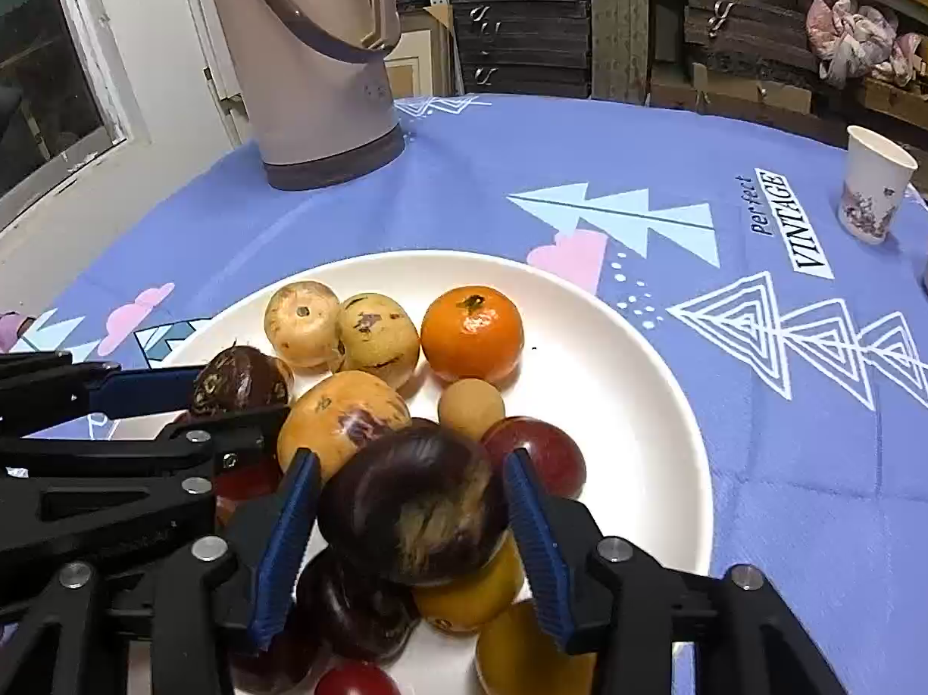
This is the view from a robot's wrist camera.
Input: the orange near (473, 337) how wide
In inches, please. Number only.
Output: 1.7
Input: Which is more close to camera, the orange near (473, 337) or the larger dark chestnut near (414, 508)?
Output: larger dark chestnut
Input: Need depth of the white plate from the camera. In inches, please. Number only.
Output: 6.0
